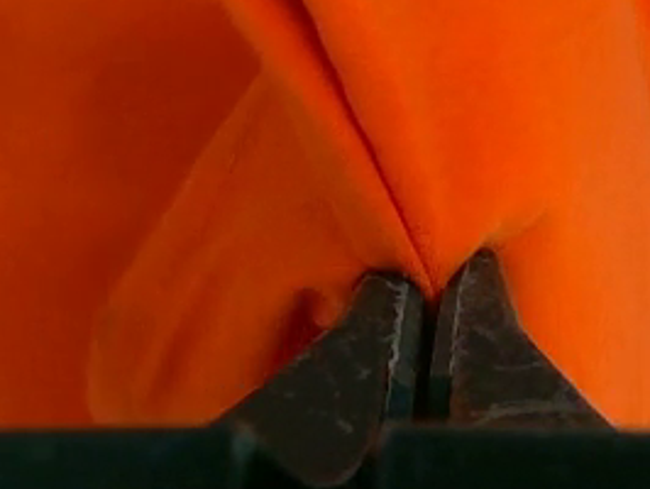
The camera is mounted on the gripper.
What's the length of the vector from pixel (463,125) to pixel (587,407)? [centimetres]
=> 7.3
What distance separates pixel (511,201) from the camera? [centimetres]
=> 14.8
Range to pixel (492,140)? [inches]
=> 6.0
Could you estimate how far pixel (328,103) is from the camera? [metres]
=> 0.144
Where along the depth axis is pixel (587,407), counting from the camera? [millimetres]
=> 85
